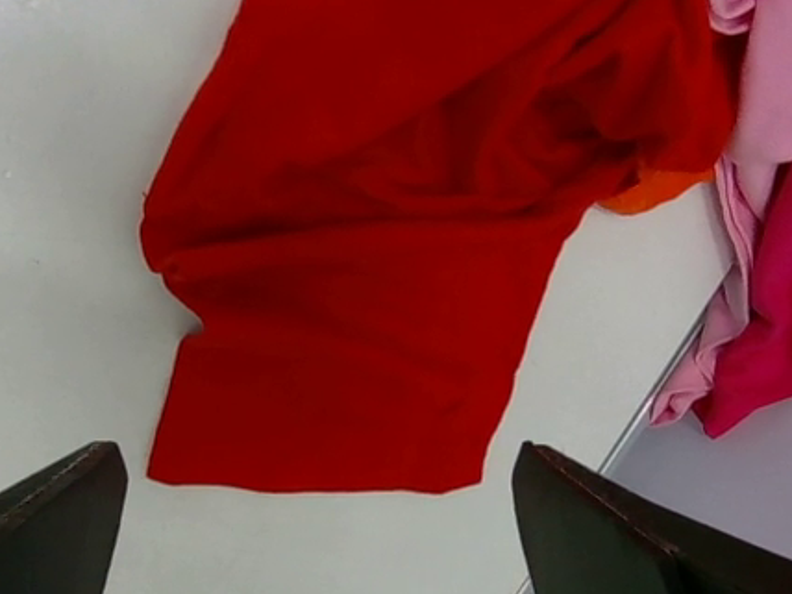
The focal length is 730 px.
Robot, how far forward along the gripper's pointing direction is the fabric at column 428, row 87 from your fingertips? 13.8 cm
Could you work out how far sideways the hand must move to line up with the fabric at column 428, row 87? right 3.6 cm
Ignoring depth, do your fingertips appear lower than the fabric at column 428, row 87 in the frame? yes
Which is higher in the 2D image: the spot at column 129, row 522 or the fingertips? the fingertips
